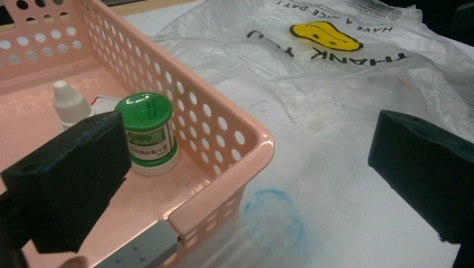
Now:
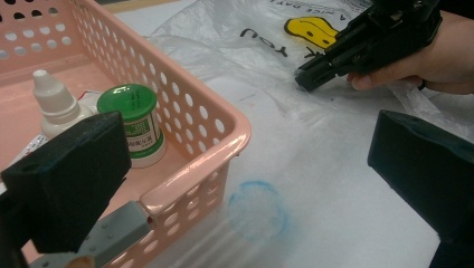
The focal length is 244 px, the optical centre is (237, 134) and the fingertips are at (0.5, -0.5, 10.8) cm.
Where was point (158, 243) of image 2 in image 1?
[176, 255]
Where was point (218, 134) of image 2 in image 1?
[237, 145]
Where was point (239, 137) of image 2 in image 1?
[263, 153]
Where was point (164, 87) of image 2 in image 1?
[180, 96]
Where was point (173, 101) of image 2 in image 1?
[190, 110]
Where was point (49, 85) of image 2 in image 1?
[69, 96]
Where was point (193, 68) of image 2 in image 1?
[202, 72]
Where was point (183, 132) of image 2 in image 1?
[199, 141]
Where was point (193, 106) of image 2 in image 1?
[212, 117]
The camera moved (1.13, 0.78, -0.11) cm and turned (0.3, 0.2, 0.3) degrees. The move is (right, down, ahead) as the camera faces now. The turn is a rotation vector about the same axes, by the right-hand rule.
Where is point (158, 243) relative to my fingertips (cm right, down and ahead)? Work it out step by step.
Match in image 1: (176, 255)
Lens distortion: small
Corrected for the turn = (176, 255) rotated by (-0.3, -0.2, -0.3) degrees = (176, 257)
Shift in x = 176 − 158 = 18 px
Pixels from centre = 176 − 237 = -61 px
Depth = (focal length × move right − pixels from centre × move ahead) / shift = (244 × 1.13 − (-61) × (-0.11)) / 18 = (275.72 − 6.71) / 18 = 269.01 / 18 = 14.9 cm
Right of the camera ≈ -4.9 cm
Down from the camera ≈ 6.8 cm
From the fingertips = (right, down, depth) − fingertips = (-4.9, 6.8, 14.9) − (0.5, -0.5, 10.8) = (-5.4, 7.3, 4.1) cm
Between the fingers? no
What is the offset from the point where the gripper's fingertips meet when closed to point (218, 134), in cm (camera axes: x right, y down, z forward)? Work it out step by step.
Match in image 1: (237, 145)
Lens distortion: small
Corrected for the turn = (237, 145) rotated by (-0.3, -0.2, -0.3) degrees = (236, 146)
Shift in x = 236 − 218 = 18 px
Pixels from centre = 236 − 237 = -1 px
Depth = (focal length × move right − pixels from centre × move ahead) / shift = (244 × 1.13 − (-1) × (-0.11)) / 18 = (275.72 − 0.11) / 18 = 275.61 / 18 = 15.3 cm
Right of the camera = (x − centre x) × depth / focal length = (218 − 237) × 15.3 / 244 = -1.2 cm
Down from the camera = (y − centre y) × depth / focal length = (134 − 134) × 15.3 / 244 = 0.0 cm
From the fingertips = (right, down, depth) − fingertips = (-1.2, 0.0, 15.3) − (0.5, -0.5, 10.8) = (-1.7, 0.5, 4.5) cm
Between the fingers? no
